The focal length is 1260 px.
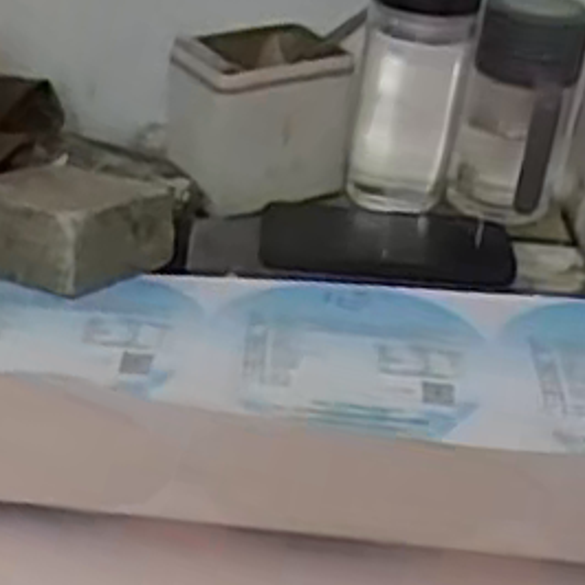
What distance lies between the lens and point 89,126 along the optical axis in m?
1.002

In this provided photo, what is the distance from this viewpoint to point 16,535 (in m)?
0.614

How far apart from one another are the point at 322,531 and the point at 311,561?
1.9 centimetres

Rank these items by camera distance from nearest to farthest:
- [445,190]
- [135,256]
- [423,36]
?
[135,256] → [423,36] → [445,190]

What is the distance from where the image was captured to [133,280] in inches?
29.71

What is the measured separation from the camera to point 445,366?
0.692 meters

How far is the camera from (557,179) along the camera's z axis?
1032 mm

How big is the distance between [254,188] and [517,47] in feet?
0.702

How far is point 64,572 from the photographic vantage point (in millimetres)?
597

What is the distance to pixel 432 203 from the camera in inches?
39.80

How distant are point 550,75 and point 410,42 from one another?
3.92 inches

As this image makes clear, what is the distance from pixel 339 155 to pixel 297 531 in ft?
1.231

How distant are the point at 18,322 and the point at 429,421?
0.227 m

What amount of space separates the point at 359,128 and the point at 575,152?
197mm

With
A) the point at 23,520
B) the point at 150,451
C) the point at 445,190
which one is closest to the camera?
the point at 150,451

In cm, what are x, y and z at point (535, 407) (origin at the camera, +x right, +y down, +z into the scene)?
(12.7, 6.1, 67.0)

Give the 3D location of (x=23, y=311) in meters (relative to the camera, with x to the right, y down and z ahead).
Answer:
(-0.149, 0.010, 0.695)

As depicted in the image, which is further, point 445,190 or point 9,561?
point 445,190

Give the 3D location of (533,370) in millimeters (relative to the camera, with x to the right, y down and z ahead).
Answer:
(132, 43, 702)

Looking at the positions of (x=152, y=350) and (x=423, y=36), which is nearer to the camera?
(x=152, y=350)

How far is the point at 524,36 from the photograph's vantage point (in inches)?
34.37

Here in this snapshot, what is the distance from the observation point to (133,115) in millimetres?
981
